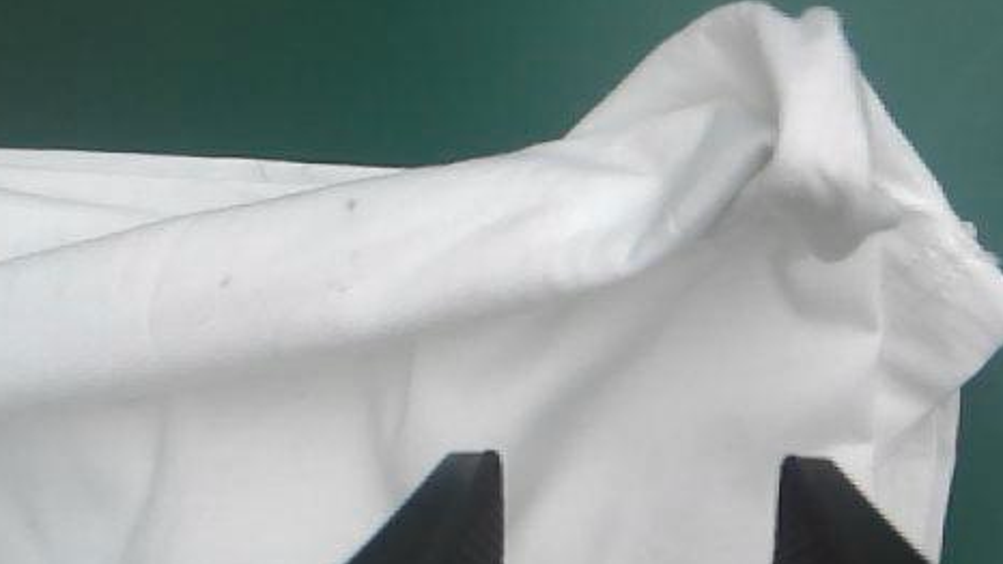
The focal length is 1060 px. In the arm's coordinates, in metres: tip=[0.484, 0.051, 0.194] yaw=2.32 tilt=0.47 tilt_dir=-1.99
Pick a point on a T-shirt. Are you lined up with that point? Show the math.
T-shirt: at (209, 360)
Where the gripper would land: (727, 440)
Gap right in the image ≈ -0.112 m
Gap up in the image ≈ 0.015 m
Image right, in the arm's axes = (cos(yaw), sin(yaw)) = (cos(2.32), sin(2.32)) = (-0.681, 0.732)
Image up, in the arm's axes = (-sin(yaw), cos(yaw)) = (-0.732, -0.681)
Move = gap right × image right + gap up × image up = -0.112 × (-0.681, 0.732) + 0.015 × (-0.732, -0.681) = (0.065, -0.092) m
Target = tip + move = (0.484, 0.051) + (0.065, -0.092) = (0.549, -0.041) m
Length of the move = √(0.065² + (-0.092)²) = 0.113 m
Lined up (within 0.02 m)? 0.113 ≥ 0.02, so no
